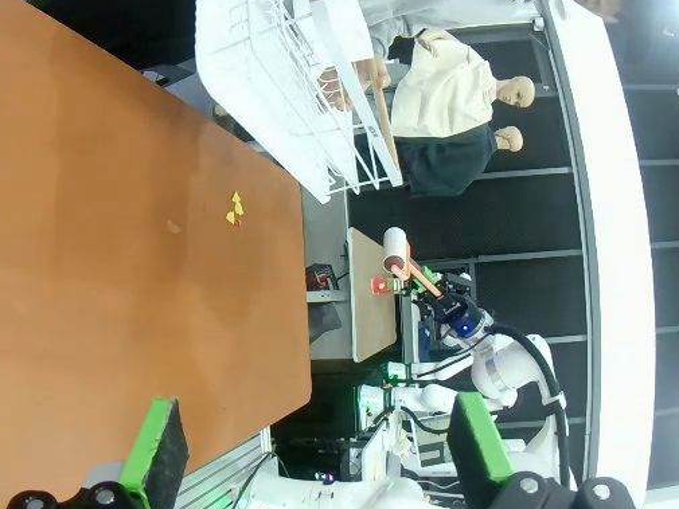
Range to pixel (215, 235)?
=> approximately 81.3 cm
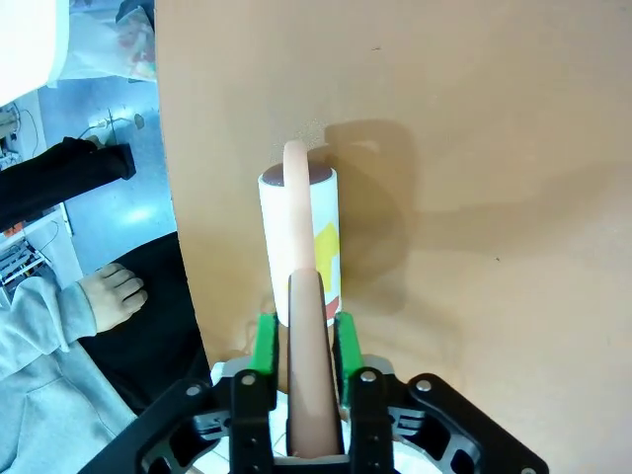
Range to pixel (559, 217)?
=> approximately 16.5 cm
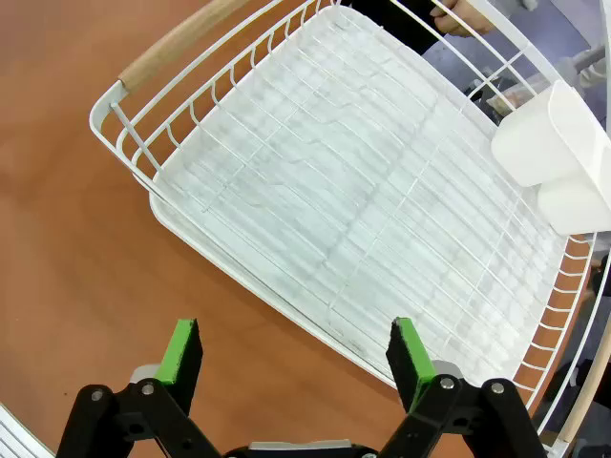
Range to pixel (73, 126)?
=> approximately 28.1 cm
